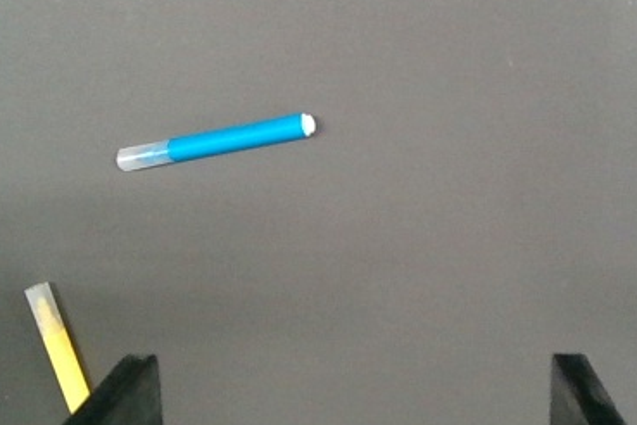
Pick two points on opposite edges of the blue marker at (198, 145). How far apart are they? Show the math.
Real size ≈ 13.7 cm
Endpoints: (116, 162), (314, 123)
Size in the image = √((314 − 116)² + (162 − 123)²) = 202 px
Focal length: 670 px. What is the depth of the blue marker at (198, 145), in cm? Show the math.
Distance from the camera = focal length × real size ÷ size in the image = 670 × 13.7 ÷ 202 = 45.4 cm
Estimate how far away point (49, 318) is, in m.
0.459
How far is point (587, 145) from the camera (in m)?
0.451
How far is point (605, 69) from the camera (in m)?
0.442
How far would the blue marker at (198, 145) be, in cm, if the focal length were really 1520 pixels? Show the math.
Distance from the camera = focal length × real size ÷ size in the image = 1520 × 13.7 ÷ 202 = 103.1 cm
